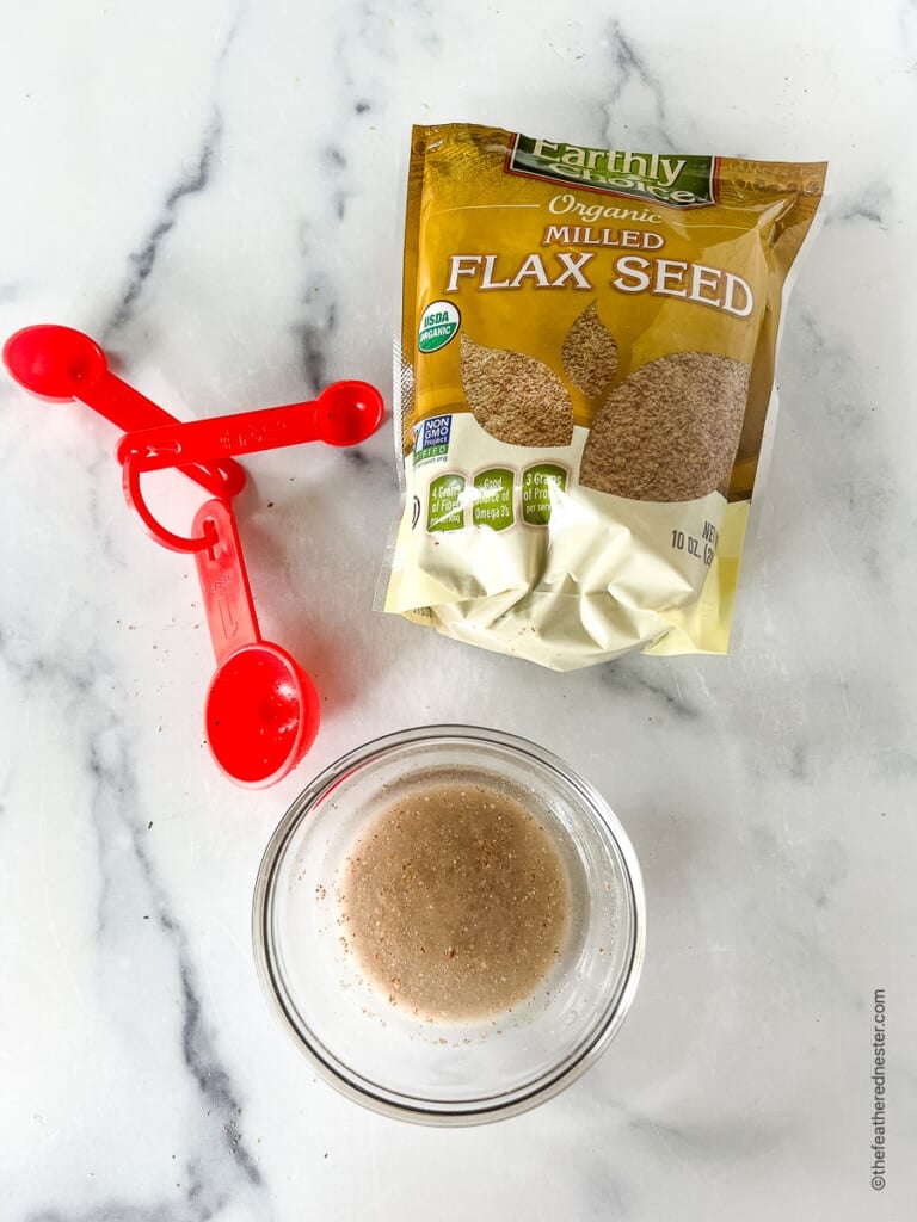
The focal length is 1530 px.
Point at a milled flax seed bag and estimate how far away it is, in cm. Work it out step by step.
Position in the image: (584, 388)
Edge pixels: (552, 666), (614, 153)
Size in the image = sqrt((614 - 552)^2 + (666 - 153)^2) = 517 px
Real size: about 16.8 cm
Depth = focal length * real size / size in the image = 1530 * 16.8 / 517 = 49.7 cm
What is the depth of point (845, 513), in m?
0.541
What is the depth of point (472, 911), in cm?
51.2
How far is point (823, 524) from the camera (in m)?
0.540
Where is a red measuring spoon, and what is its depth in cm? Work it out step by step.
Position in the image: (248, 667)
Edge pixels: (209, 501), (272, 782)
Size in the image = sqrt((272 - 209)^2 + (782 - 501)^2) = 288 px
Real size: about 10.0 cm
Depth = focal length * real size / size in the image = 1530 * 10.0 / 288 = 53.1 cm
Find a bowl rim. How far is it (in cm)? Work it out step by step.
Position in the image: (402, 1102)
Edge pixels: (351, 750), (535, 1105)
Size in the image = sqrt((535 - 351)^2 + (1105 - 750)^2) = 400 px
Real size: about 13.3 cm
Depth = focal length * real size / size in the image = 1530 * 13.3 / 400 = 50.9 cm
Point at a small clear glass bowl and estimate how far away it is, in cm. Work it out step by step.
Position in the image: (392, 1034)
Edge pixels: (293, 807), (594, 1060)
Size in the image = sqrt((594 - 293)^2 + (1060 - 807)^2) = 393 px
Real size: about 13.3 cm
Depth = focal length * real size / size in the image = 1530 * 13.3 / 393 = 51.8 cm
